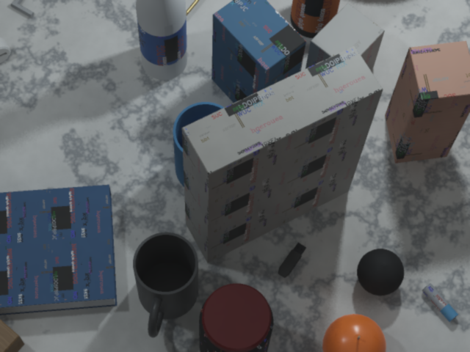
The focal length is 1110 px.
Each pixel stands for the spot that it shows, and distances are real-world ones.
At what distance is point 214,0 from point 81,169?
299 mm

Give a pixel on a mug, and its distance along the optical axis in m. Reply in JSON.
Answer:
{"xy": [166, 273], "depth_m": 1.337}

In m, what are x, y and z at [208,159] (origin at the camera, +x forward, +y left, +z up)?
(1.088, 0.026, 0.016)

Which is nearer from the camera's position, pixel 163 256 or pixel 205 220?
pixel 205 220

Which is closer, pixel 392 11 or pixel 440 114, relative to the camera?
pixel 440 114

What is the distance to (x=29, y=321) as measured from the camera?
51.74 inches

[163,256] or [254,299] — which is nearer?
[254,299]

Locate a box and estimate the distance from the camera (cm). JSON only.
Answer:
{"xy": [429, 101], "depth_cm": 124.1}

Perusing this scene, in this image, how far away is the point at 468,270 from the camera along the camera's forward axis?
1353 millimetres

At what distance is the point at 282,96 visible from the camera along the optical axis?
1.116m

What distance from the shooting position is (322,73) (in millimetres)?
1127

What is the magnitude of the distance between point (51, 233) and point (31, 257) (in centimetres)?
3.7

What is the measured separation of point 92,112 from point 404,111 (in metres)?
0.398

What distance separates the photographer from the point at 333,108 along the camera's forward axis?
1.112 metres

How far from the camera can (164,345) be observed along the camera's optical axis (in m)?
1.308

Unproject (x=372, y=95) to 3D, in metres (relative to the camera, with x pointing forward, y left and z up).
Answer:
(1.123, -0.140, 0.082)

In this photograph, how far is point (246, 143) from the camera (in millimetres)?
1095

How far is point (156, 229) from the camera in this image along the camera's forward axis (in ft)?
4.469

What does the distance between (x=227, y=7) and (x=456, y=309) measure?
45.4 centimetres
